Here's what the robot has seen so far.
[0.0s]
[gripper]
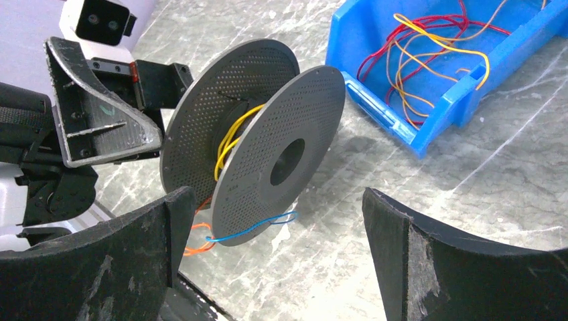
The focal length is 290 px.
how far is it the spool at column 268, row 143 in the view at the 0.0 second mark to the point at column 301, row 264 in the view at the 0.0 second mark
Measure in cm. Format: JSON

{"answer_cm": 19.9}

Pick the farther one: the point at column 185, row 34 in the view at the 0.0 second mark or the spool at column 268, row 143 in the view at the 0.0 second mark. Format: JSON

{"answer": "point at column 185, row 34 in the view at the 0.0 second mark"}

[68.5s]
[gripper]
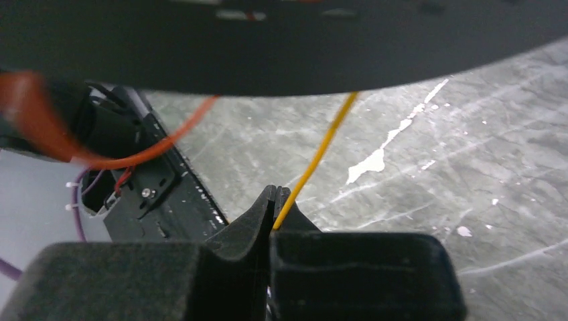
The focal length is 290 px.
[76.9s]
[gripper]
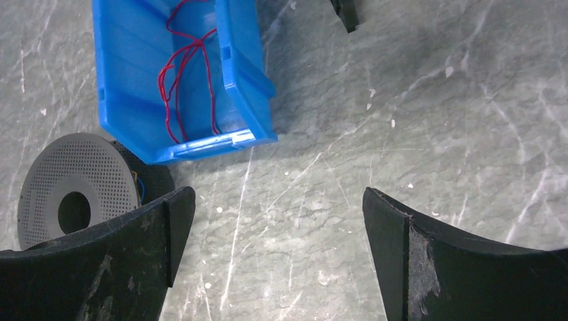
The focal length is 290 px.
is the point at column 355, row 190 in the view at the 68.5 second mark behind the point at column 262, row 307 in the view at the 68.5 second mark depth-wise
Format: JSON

{"answer": true}

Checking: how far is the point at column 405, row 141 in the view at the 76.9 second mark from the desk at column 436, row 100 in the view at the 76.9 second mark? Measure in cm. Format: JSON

{"answer_cm": 5.2}

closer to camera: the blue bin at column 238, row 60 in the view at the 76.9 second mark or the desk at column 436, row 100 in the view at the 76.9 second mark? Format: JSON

{"answer": "blue bin"}

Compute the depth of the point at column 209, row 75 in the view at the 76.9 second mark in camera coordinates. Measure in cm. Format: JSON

{"answer_cm": 37.5}

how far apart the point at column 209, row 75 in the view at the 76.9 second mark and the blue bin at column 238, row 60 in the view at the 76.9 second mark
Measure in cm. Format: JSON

{"answer_cm": 14.0}

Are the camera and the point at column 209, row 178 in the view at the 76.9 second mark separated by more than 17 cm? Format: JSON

{"answer": true}

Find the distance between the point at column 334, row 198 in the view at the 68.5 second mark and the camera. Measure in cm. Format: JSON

{"answer_cm": 24.4}

